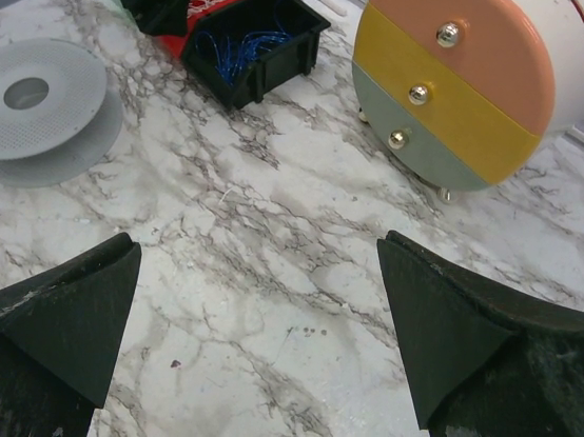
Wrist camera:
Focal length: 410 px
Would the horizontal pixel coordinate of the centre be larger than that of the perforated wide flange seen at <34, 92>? yes
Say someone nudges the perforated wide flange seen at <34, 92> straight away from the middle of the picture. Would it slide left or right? left
